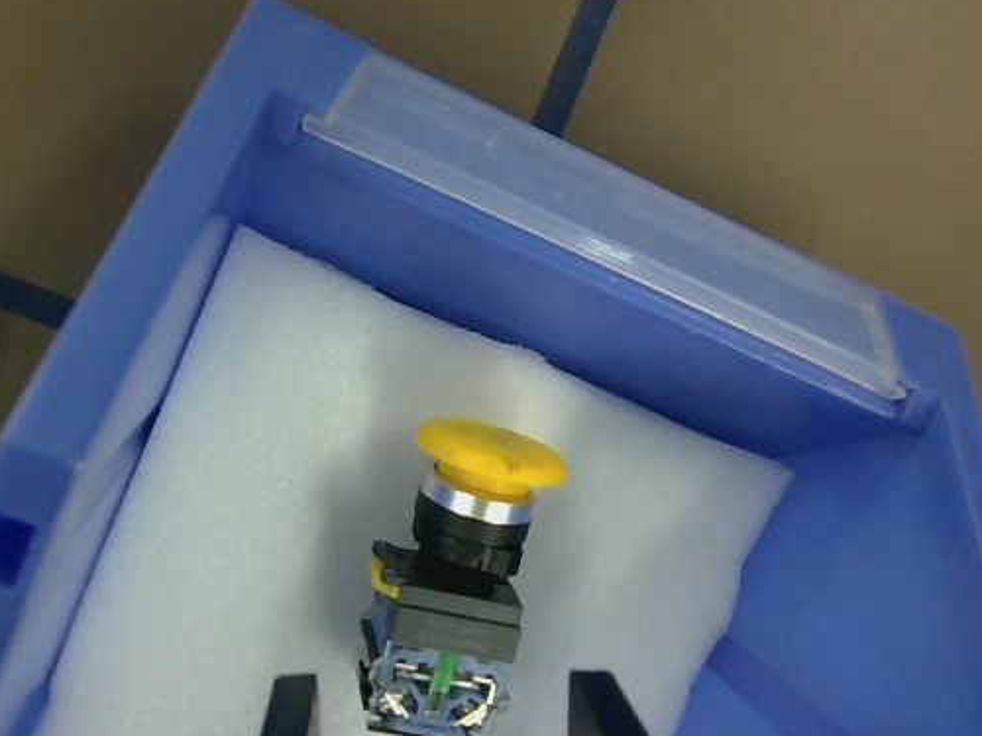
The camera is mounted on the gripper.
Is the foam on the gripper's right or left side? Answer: left
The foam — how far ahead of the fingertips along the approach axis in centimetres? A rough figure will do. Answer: 9 cm
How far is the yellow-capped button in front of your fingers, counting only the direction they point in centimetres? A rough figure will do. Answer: 6 cm
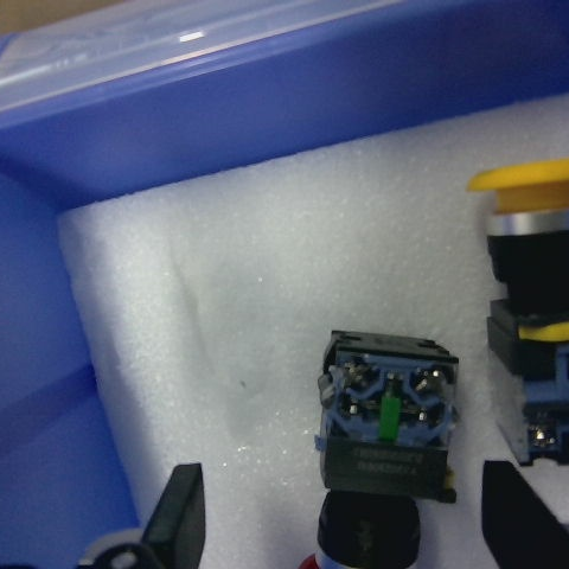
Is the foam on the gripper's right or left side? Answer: left
